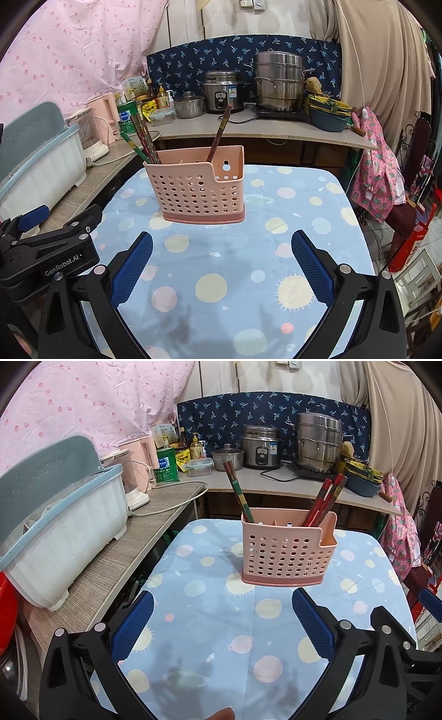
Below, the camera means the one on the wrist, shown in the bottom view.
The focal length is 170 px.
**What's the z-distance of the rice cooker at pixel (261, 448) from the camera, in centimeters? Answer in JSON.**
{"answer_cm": 81.5}

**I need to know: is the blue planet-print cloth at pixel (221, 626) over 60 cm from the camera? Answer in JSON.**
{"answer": false}

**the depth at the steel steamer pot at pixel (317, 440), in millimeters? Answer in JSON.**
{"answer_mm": 631}

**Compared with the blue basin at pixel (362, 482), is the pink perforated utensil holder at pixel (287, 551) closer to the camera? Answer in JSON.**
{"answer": true}

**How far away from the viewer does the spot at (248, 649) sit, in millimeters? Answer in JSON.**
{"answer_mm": 236}

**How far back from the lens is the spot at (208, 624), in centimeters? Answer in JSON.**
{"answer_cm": 27.9}

